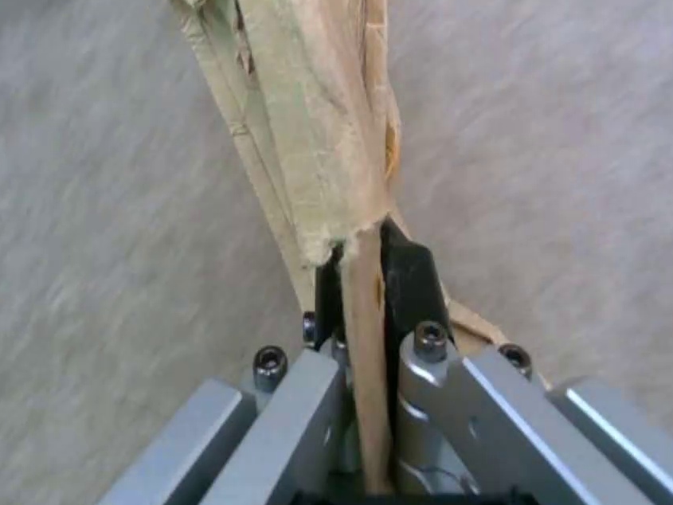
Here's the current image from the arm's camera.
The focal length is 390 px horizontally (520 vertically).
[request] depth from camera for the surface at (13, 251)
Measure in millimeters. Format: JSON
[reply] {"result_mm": 197}
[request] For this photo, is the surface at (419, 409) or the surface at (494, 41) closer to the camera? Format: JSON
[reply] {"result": "surface at (419, 409)"}
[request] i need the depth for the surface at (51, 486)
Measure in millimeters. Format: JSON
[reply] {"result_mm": 172}
